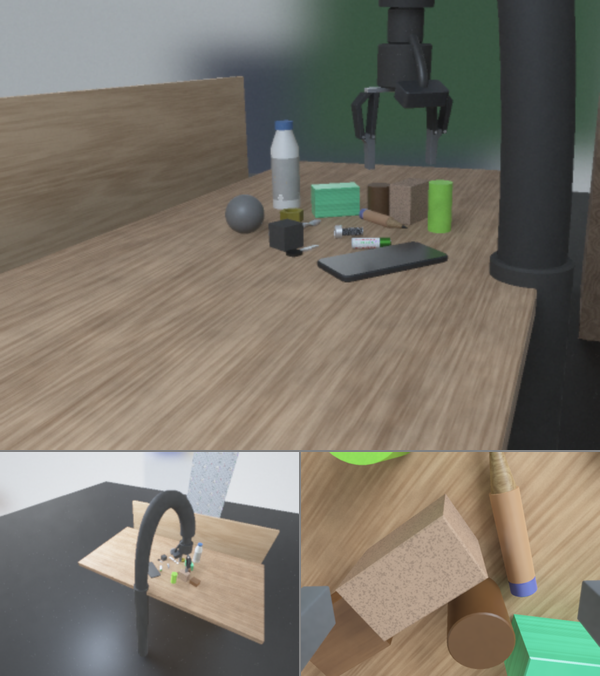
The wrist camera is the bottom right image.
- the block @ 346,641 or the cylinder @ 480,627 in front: cylinder
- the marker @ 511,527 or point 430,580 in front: point 430,580
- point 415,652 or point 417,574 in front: point 417,574
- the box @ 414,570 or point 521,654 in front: box @ 414,570
